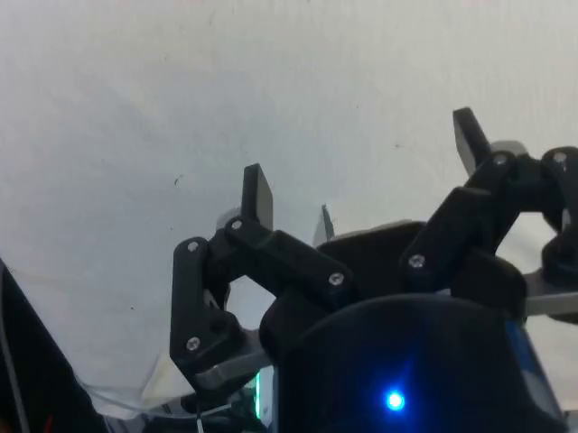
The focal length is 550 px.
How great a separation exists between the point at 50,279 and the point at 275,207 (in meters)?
0.293

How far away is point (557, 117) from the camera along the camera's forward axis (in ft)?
1.718

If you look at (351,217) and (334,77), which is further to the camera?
(351,217)

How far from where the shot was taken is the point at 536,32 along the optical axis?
1.552 feet

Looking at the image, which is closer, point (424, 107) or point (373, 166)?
point (424, 107)

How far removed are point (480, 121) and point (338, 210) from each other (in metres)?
0.168

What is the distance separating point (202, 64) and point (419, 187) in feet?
0.822

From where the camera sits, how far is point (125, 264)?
64.7cm

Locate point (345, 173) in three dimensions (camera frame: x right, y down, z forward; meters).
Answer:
(0.056, -0.054, 0.563)

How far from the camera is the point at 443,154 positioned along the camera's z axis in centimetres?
54.9

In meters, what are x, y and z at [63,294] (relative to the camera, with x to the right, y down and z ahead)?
(-0.279, 0.084, 0.679)

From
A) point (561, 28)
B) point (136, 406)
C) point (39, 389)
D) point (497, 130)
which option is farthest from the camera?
point (39, 389)

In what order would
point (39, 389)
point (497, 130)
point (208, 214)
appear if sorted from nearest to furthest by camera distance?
1. point (497, 130)
2. point (208, 214)
3. point (39, 389)

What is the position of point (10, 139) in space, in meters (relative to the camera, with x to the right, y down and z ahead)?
(-0.273, -0.085, 0.540)

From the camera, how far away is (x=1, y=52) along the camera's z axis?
48.5 cm

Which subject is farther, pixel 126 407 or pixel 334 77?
pixel 126 407

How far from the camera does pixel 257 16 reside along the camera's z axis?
46.4 cm

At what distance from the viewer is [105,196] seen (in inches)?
22.97

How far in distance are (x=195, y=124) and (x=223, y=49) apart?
80 millimetres

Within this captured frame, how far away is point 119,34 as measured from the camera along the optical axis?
475 mm

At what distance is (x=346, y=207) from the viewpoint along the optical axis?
591 millimetres

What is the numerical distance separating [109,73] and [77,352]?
419 millimetres

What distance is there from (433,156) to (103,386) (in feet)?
1.869
